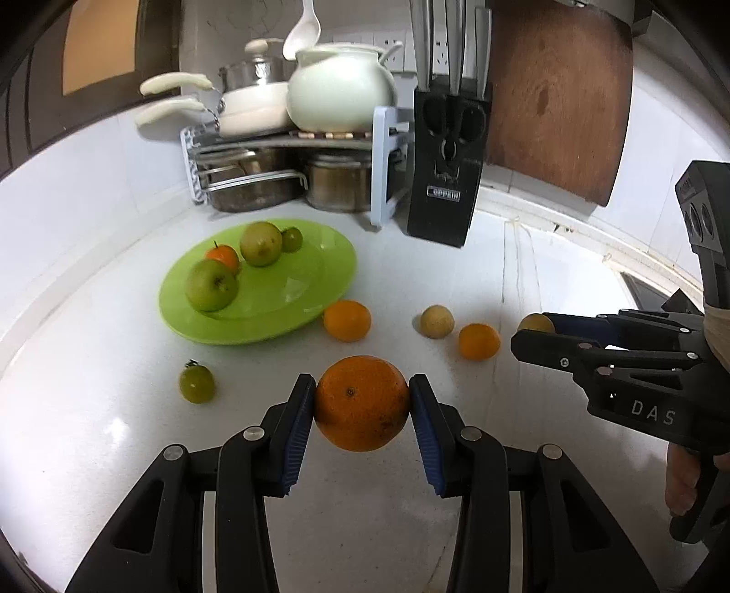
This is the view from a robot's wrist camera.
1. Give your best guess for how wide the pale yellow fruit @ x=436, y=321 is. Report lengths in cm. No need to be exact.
Looks like 3 centimeters.
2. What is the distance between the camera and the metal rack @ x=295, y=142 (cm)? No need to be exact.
It's roughly 32 centimeters from the lens.
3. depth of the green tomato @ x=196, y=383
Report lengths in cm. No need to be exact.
17 centimeters or so.
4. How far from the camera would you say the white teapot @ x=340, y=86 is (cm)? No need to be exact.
26 centimeters from the camera.
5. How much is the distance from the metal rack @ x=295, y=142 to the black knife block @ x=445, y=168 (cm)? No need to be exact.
~20 centimeters
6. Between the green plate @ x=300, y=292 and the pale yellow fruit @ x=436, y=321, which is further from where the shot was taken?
Probably the green plate.
